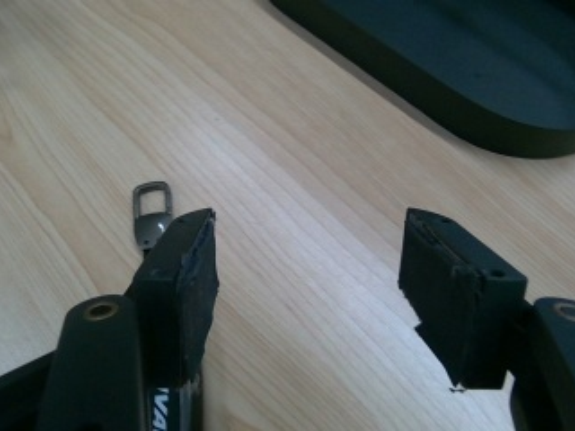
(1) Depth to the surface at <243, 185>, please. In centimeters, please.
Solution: 23.0
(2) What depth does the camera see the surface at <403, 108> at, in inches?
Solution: 10.0
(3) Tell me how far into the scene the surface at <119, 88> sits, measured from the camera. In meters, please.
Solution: 0.258
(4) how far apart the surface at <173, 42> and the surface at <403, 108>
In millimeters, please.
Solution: 167
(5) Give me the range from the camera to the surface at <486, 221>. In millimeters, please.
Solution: 223
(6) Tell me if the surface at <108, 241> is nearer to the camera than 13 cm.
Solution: No
